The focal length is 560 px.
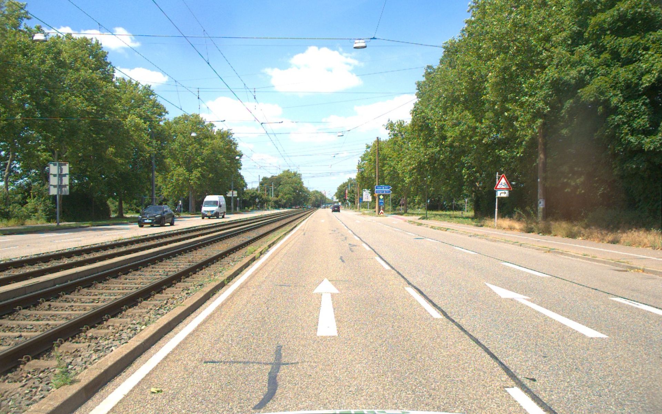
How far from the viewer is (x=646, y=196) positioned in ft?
76.8

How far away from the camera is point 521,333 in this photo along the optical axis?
6.98m

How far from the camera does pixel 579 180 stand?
93.1 ft

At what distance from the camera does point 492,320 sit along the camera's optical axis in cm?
773

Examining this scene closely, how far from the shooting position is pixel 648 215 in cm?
2227

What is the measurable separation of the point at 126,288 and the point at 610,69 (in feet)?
62.9

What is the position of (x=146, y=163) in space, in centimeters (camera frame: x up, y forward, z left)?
(524, 7653, 2612)

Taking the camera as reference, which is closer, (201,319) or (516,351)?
(516,351)

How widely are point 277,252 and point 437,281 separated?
24.5 feet

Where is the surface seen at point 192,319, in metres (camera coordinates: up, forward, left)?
(-1.48, 7.47, 1.93)

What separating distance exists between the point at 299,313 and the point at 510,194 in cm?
4093

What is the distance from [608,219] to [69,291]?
2281 cm

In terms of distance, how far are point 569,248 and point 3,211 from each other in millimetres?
43822

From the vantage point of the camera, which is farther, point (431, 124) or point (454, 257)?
point (431, 124)

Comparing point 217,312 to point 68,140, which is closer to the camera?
point 217,312

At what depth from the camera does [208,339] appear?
641cm

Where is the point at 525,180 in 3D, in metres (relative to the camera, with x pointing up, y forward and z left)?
(1.47, 36.99, -12.56)

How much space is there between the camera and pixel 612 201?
29.7 meters

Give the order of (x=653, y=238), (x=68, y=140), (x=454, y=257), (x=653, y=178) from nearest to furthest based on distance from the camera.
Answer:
(x=454, y=257), (x=653, y=238), (x=653, y=178), (x=68, y=140)

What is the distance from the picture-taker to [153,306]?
27.8ft

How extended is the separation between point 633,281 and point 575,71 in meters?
11.4

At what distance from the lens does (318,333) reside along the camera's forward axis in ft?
22.3

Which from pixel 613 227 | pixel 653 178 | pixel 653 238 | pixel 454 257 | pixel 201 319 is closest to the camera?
pixel 201 319
